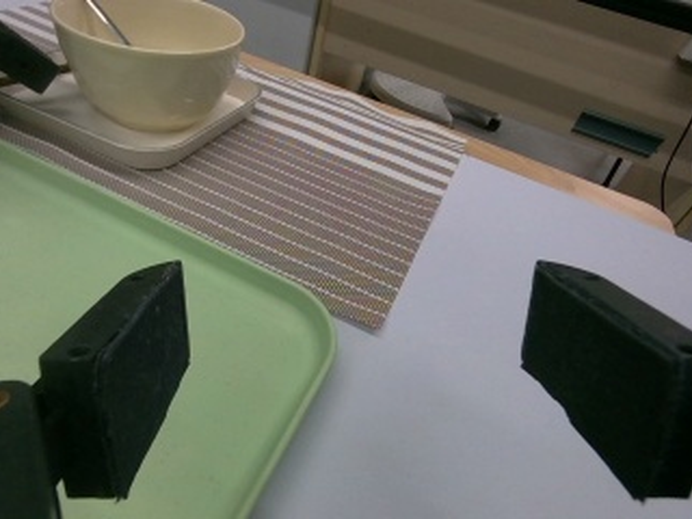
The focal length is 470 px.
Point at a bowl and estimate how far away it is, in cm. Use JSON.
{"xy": [154, 83], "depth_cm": 28.2}
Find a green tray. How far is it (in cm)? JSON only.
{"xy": [1, 243], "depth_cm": 22.3}
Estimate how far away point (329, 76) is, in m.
1.60
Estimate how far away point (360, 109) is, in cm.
44.6
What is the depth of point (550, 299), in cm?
9.1
